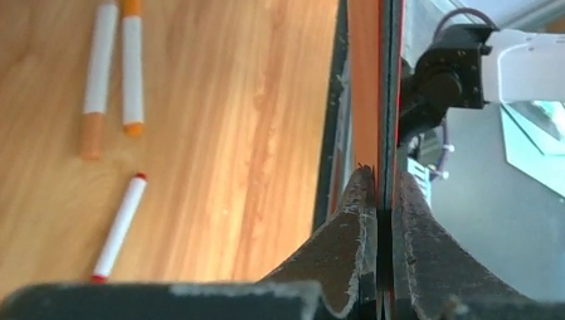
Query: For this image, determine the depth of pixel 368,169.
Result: around 13.8 cm
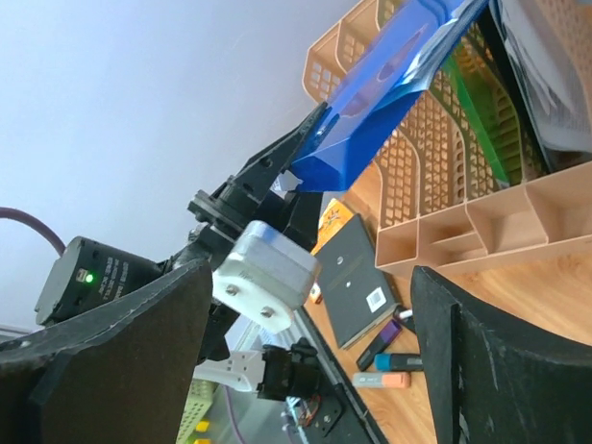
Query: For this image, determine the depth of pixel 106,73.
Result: around 73.3 cm
